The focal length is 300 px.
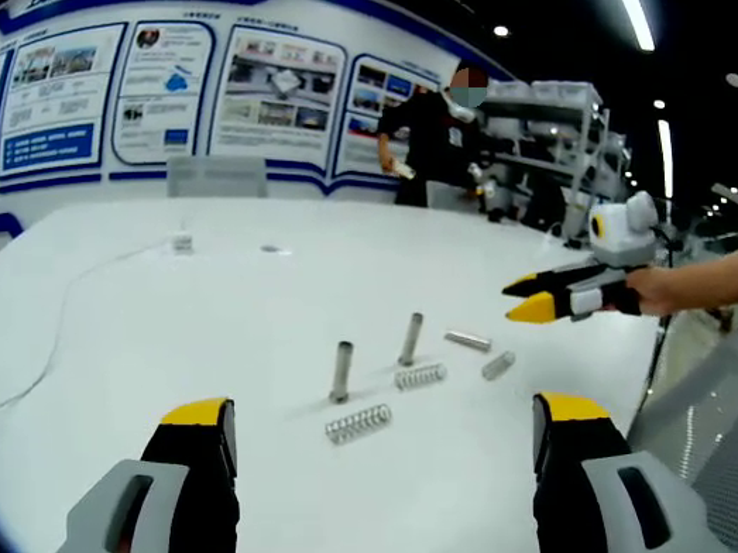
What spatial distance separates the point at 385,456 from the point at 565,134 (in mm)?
3623

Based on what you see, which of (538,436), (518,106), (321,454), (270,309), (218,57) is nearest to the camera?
(538,436)

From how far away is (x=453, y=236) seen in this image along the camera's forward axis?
37.02 inches

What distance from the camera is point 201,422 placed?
0.259 ft

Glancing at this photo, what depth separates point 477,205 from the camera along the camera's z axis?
1712mm

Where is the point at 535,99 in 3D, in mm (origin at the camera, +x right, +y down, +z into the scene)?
(1404, -1485, 1913)

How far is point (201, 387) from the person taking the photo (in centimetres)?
21.7

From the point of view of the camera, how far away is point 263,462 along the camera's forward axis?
16.9 centimetres

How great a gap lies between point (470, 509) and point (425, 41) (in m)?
3.124

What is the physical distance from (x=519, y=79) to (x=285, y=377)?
14.037 feet

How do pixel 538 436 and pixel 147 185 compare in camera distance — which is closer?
pixel 538 436

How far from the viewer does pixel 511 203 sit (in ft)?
7.680

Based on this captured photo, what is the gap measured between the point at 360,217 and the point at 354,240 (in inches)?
11.14

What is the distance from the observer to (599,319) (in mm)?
476

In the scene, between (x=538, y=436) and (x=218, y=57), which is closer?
(x=538, y=436)

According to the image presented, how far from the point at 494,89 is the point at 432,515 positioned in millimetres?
3127

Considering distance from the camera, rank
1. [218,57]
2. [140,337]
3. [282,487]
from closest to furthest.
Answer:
[282,487], [140,337], [218,57]

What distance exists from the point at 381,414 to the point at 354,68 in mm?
2510

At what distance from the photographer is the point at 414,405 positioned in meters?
0.248

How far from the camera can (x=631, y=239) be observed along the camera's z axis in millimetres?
207

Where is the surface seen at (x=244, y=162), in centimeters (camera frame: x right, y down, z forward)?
(-50.2, -44.8, 106.3)

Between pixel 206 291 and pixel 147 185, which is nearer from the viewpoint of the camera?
pixel 206 291

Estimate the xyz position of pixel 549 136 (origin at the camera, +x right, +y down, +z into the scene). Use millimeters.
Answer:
(2130, -1639, 2776)
